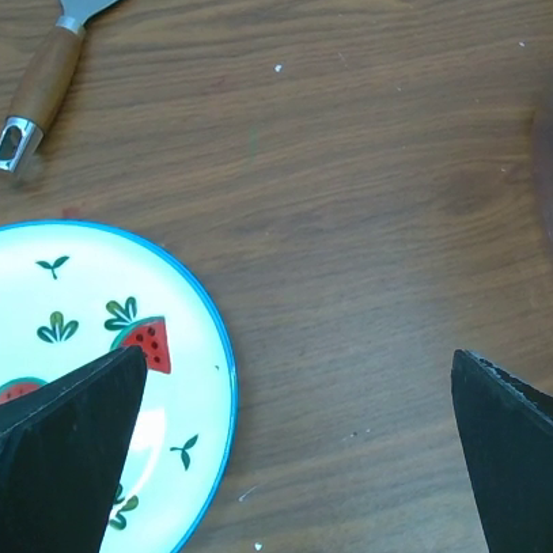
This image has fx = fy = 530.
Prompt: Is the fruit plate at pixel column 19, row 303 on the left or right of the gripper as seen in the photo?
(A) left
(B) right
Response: (A) left

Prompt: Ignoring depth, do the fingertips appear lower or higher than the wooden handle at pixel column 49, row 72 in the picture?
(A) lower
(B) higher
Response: (A) lower

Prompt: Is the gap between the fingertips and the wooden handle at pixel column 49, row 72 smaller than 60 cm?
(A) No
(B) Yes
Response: (B) Yes

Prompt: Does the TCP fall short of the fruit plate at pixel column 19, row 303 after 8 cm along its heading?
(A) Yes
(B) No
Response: (A) Yes

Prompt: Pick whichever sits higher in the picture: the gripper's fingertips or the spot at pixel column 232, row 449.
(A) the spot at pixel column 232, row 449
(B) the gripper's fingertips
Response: (B) the gripper's fingertips

